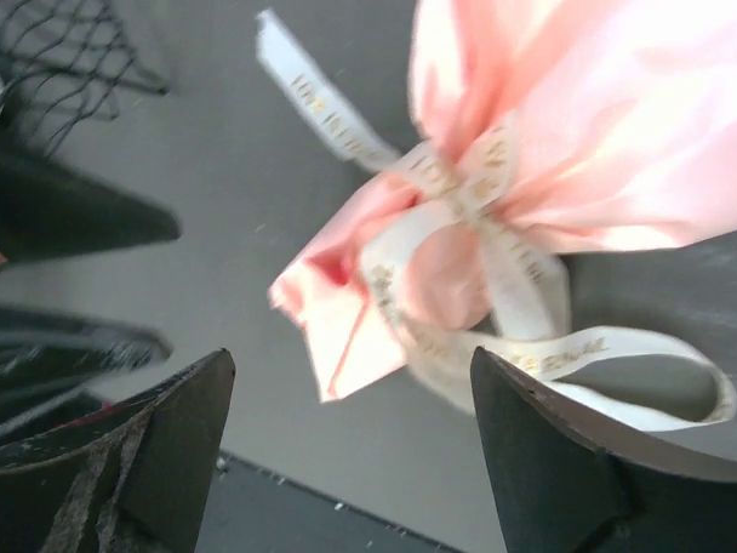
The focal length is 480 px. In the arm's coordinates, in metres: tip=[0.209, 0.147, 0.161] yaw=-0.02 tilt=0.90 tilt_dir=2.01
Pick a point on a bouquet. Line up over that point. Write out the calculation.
Bouquet: at (582, 134)
Going straight down, the gripper lands at: (454, 319)
Offset right in the picture ≈ 0.057 m
Offset up in the picture ≈ 0.081 m
Picture right, in the arm's axes = (cos(yaw), sin(yaw)) = (cos(-0.02), sin(-0.02)) = (1.000, -0.020)
Picture up, in the arm's axes = (-sin(yaw), cos(yaw)) = (0.020, 1.000)
Move = offset right · picture right + offset up · picture up = 0.057 · (1.000, -0.020) + 0.081 · (0.020, 1.000) = (0.059, 0.080) m
Goal = tip + move = (0.209, 0.147) + (0.059, 0.080) = (0.268, 0.227) m
Length of the move = √(0.059² + 0.080²) = 0.099 m
Lined up before moving (within 0.02 m)? 0.099 ≥ 0.02, so no
